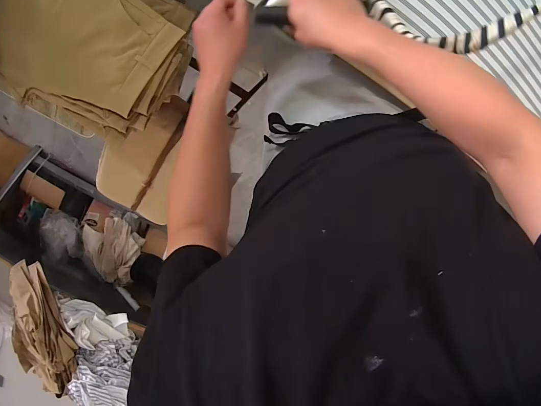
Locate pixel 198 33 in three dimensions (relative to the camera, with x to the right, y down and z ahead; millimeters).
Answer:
(-119, -243, 411)

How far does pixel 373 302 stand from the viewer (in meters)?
0.190

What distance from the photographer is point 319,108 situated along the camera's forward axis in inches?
19.12

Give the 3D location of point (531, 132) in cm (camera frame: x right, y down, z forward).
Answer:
(23.1, -6.6, 20.9)

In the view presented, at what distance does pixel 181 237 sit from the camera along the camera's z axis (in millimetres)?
418

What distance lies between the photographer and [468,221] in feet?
0.748

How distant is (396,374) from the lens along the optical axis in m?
0.163

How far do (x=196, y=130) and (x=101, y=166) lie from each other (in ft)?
1.871

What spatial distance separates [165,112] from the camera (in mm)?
705

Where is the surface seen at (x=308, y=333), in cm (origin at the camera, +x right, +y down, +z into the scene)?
(2.1, 8.2, 18.7)

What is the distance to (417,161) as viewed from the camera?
0.976 feet

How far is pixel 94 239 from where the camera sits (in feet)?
4.978

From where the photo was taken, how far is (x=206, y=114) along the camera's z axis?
418mm
